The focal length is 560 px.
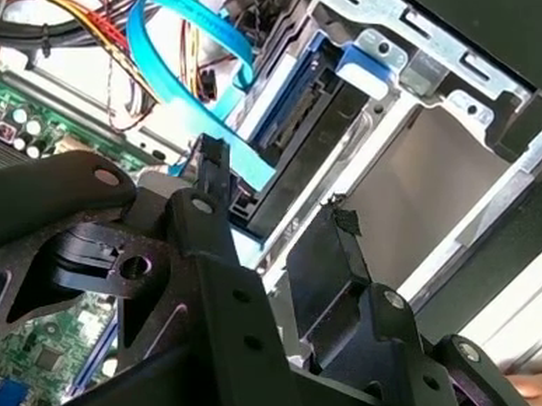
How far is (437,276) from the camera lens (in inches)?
7.93

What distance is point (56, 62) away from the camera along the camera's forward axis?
0.332 m

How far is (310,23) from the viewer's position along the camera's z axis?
0.201 meters

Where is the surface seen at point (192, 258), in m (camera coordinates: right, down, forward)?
(-0.013, 0.010, 0.094)

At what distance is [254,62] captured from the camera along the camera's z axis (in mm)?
253

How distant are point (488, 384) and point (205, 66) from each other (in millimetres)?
256

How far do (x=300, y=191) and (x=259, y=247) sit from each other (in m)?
0.026

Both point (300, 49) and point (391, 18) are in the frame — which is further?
point (300, 49)

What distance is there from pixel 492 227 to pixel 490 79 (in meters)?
0.050

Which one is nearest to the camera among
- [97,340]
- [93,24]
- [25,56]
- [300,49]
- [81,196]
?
[81,196]

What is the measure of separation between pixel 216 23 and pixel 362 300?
0.139m

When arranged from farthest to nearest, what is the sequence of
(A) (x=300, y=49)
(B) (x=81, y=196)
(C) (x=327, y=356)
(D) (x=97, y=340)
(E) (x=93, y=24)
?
(D) (x=97, y=340)
(E) (x=93, y=24)
(A) (x=300, y=49)
(C) (x=327, y=356)
(B) (x=81, y=196)

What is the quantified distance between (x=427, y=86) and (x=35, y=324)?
1.121 ft

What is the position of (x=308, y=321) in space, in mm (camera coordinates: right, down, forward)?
(9, 29, 133)

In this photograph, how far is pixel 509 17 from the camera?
0.160m

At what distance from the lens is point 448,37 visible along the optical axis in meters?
0.166

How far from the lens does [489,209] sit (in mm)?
191

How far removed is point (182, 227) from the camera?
0.104m

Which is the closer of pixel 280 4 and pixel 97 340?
pixel 280 4

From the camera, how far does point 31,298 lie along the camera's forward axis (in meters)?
0.094

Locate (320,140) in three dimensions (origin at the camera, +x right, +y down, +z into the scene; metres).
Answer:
(0.017, -0.021, 0.196)

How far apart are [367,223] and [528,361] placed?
22.5 centimetres
